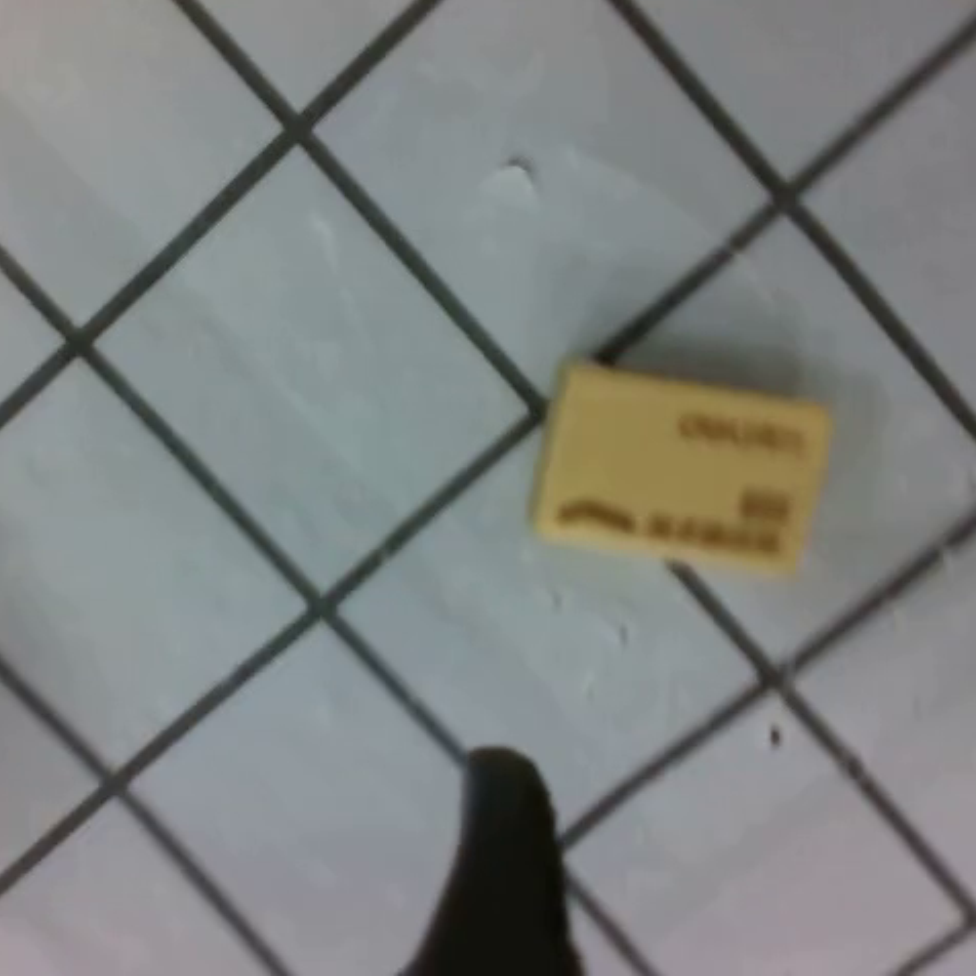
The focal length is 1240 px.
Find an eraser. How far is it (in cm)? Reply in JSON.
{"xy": [677, 466], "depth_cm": 17.4}
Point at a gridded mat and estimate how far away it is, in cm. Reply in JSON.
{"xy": [191, 402], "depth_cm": 17.8}
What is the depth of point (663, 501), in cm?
17.5
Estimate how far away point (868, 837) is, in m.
0.188
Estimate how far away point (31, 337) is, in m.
0.177
